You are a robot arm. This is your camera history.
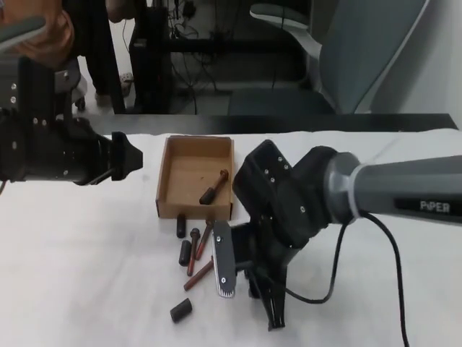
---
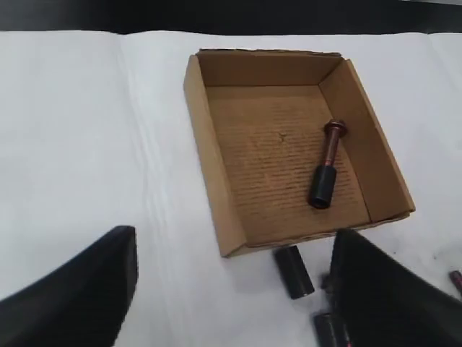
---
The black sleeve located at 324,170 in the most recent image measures 1.8 centimetres across.
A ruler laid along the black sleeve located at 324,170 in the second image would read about 3.7 centimetres.
